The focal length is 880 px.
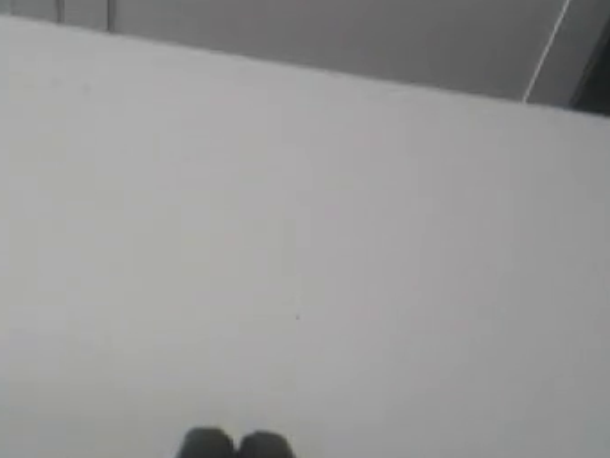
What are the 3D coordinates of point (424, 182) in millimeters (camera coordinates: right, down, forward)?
(79, -31, 603)

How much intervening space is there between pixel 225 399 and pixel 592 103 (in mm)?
877

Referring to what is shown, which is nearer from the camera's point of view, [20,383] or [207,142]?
[20,383]

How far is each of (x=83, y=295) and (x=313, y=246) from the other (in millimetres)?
143

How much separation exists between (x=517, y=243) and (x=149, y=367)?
0.254 metres

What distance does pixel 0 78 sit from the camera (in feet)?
1.978

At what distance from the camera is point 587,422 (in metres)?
0.485

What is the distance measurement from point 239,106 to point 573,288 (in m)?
0.253

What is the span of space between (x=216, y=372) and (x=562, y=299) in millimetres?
221

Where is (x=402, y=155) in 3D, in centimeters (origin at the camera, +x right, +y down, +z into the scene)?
(6.7, -5.0, 61.9)

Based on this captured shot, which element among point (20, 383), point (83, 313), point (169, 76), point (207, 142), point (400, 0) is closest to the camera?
point (20, 383)

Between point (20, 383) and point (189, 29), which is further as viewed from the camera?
point (189, 29)

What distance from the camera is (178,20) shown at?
116.0 cm

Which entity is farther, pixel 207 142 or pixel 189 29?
pixel 189 29

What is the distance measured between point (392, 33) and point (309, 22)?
10.6 centimetres

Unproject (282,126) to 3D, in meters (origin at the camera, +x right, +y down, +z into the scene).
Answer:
(-0.016, -0.071, 0.618)

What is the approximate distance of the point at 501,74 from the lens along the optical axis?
1195 mm

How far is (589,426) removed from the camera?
0.483 m

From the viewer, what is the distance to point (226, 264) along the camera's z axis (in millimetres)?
518

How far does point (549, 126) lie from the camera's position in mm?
672

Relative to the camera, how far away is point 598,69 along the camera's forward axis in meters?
1.159

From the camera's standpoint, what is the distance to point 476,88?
3.983 ft

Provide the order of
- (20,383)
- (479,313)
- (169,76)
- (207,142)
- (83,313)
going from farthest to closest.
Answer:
(169,76) → (207,142) → (479,313) → (83,313) → (20,383)
